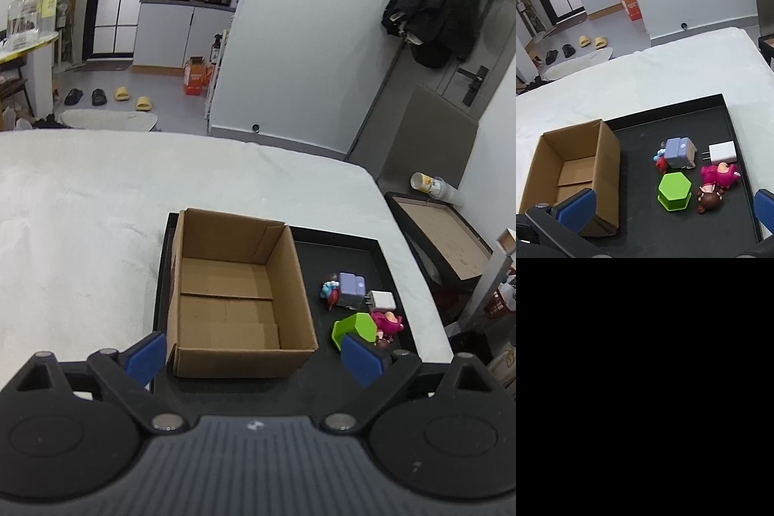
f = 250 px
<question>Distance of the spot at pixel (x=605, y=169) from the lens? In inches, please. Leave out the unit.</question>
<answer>16.2</answer>
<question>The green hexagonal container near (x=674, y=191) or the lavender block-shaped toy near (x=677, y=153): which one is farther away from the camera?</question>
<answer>lavender block-shaped toy</answer>
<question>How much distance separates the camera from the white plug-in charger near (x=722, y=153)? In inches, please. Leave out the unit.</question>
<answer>16.6</answer>
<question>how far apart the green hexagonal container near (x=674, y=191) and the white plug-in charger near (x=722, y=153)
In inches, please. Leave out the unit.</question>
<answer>4.7</answer>
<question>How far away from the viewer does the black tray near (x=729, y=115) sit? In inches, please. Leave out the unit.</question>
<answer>18.1</answer>
